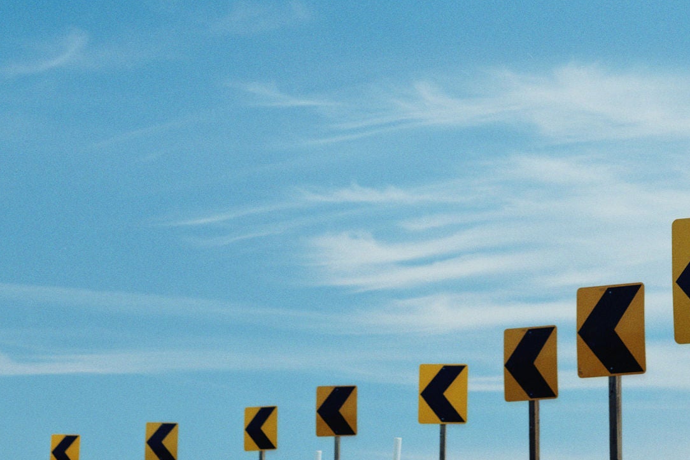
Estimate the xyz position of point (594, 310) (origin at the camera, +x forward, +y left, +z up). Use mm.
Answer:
(15688, -3447, -1112)

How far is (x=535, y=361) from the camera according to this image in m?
18.2

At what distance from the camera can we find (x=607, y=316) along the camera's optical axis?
1553cm

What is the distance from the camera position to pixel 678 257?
12.4m

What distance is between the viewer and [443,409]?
829 inches

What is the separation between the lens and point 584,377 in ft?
51.1

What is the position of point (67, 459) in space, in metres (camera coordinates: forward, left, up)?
(29.87, 7.24, -5.97)

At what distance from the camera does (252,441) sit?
26960 millimetres

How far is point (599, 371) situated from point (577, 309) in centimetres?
100

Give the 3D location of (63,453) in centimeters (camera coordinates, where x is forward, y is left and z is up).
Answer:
(2988, 732, -583)

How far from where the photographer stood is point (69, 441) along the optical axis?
29802mm

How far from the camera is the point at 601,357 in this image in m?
15.4

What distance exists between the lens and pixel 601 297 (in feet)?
51.5
